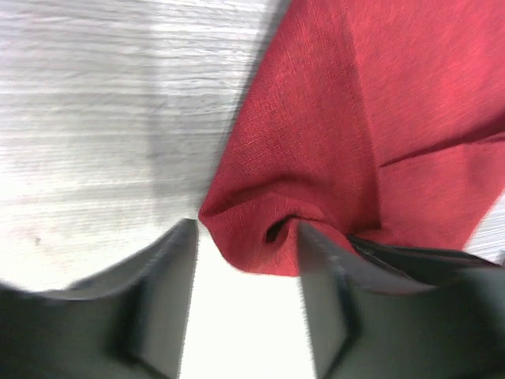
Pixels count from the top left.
Question: Still short of the cloth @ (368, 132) after the jaws advance 30 millimetres straight ahead?
Answer: Yes.

Question: sideways offset the cloth vs gripper
Roughly is fine. Write numbers in words.
Answer: Eighty-one millimetres right.

